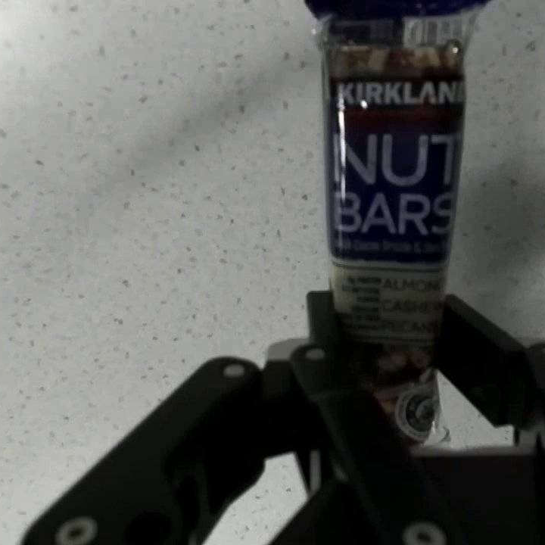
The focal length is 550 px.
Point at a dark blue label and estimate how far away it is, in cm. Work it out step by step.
Pixel: (393, 152)
Edges: (393, 262), (396, 82)
Size in pixels = √((396 − 393)² + (262 − 82)²) = 180 px
Real size ≈ 4.3 cm
Distance = focal length × real size / size in pixels = 550 × 4.3 / 180 = 13.1 cm
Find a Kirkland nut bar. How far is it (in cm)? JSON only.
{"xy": [393, 42], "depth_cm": 11.9}
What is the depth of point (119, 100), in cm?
21.1
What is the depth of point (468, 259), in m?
0.24
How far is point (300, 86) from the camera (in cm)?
20.8
